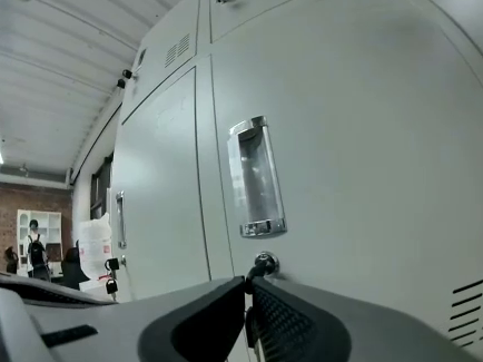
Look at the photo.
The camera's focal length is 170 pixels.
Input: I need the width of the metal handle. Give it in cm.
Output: 4.2
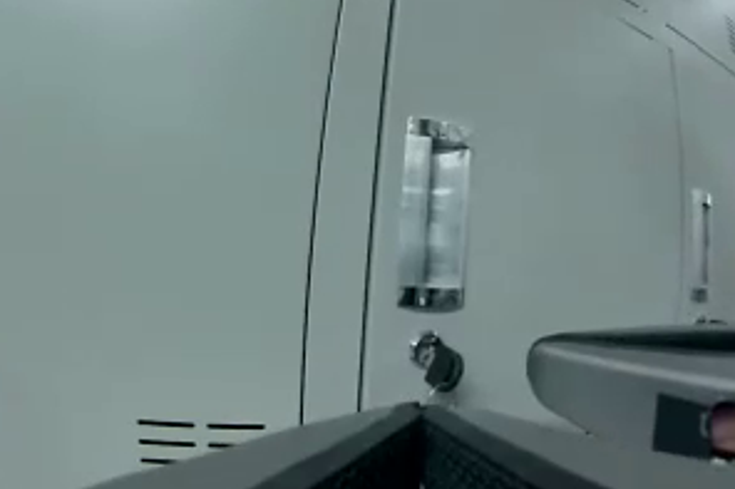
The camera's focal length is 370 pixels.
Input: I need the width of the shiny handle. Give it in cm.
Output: 4.1
